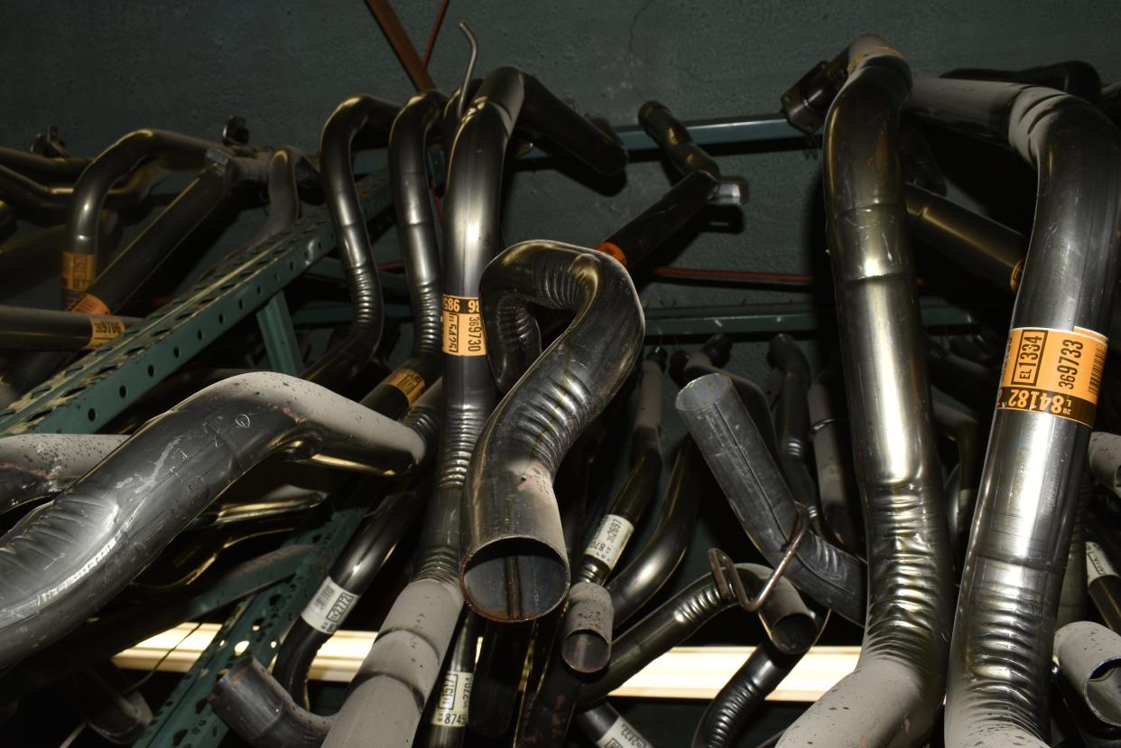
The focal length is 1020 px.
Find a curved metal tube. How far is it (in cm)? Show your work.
Position in the image: (485, 232)
Edge pixels: (438, 488), (524, 74)
Apparent span = √((524 - 438)² + (488 - 74)²) = 423 px
Physical span ≈ 37.6 cm
Distance from the camera = focal length · physical span / apparent span = 1020 · 37.6 / 423 = 90.7 cm
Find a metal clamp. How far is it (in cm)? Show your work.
Position in the image: (733, 575)
Edge pixels: (721, 594), (809, 529)
Apparent span = √((809 - 721)² + (594 - 529)²) = 109 px
Physical span ≈ 8.5 cm
Distance from the camera = focal length · physical span / apparent span = 1020 · 8.5 / 109 = 79.5 cm
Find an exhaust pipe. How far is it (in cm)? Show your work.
Position in the image: (541, 416)
Edge pixels: (496, 618), (574, 247)
Apparent span = √((574 - 496)² + (618 - 247)²) = 379 px
Physical span ≈ 23.0 cm
Distance from the camera = focal length · physical span / apparent span = 1020 · 23.0 / 379 = 61.9 cm
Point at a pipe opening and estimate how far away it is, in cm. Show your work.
Position in the image: (514, 579)
Edge pixels: (463, 584), (568, 575)
Apparent span = √((568 - 463)² + (584 - 575)²) = 105 px
Physical span ≈ 5.8 cm
Distance from the camera = focal length · physical span / apparent span = 1020 · 5.8 / 105 = 56.3 cm
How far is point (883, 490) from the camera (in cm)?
71.2
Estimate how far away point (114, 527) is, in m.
0.526
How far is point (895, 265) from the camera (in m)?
0.723
